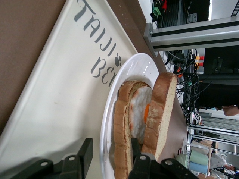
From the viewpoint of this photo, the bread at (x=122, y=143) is 191 mm away.
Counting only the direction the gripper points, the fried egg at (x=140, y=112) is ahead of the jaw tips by 48 mm.
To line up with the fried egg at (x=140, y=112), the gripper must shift right.
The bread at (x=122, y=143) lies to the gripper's right.
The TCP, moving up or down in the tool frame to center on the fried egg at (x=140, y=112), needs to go 27 mm up.
